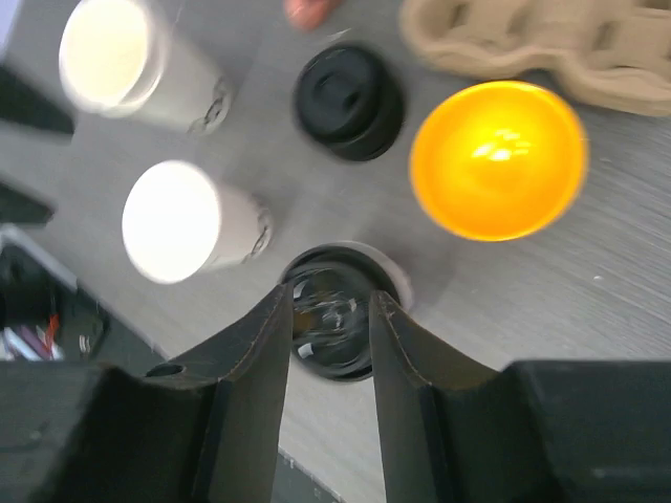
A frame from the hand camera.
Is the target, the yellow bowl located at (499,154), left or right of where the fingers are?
right
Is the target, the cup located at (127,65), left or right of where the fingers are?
left
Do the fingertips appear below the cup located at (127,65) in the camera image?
yes
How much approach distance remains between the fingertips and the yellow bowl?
177 mm
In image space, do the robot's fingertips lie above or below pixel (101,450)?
above
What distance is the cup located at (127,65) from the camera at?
305 mm
